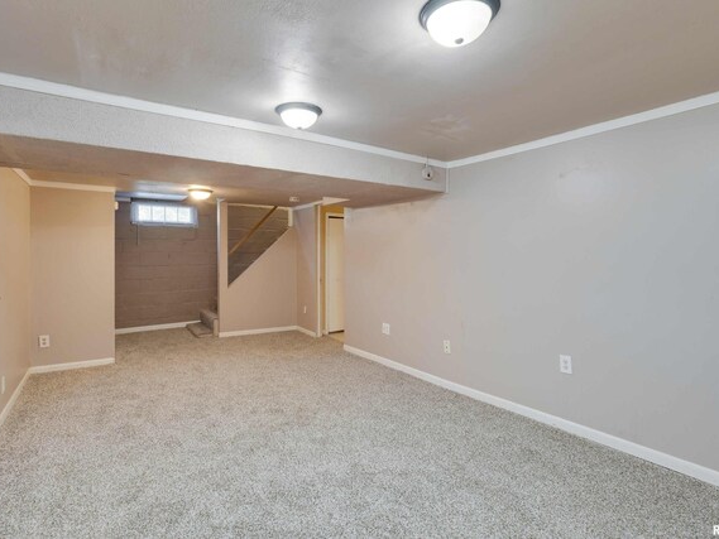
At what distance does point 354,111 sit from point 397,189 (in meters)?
1.21

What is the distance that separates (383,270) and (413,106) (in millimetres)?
2433

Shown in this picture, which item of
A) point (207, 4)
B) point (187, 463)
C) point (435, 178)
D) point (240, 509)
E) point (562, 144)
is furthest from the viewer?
point (435, 178)

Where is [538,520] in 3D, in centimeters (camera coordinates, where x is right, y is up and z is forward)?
(87, -122, 190)

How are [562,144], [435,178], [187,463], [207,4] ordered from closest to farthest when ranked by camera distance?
[207,4] → [187,463] → [562,144] → [435,178]

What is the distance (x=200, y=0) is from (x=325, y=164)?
63.4 inches

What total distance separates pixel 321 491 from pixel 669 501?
182cm

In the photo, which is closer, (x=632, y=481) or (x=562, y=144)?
(x=632, y=481)

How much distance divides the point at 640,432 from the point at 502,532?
133 cm

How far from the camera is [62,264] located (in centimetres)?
415

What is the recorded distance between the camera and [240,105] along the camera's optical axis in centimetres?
228

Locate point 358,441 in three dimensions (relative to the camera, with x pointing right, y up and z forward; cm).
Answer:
(-1, -119, 269)

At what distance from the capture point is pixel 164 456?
245 centimetres

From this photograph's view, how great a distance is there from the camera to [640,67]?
73.3 inches

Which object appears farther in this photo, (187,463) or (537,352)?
(537,352)

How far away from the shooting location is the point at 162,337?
19.1 ft

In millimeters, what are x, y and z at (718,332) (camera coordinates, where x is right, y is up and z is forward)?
(2001, -353, 2212)

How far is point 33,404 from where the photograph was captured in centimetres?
322

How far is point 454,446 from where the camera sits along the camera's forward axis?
2.64 metres

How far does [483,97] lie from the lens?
2190 mm

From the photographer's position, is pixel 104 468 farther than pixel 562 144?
No

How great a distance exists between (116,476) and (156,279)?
15.7 ft

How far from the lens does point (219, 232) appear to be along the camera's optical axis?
5.91 m
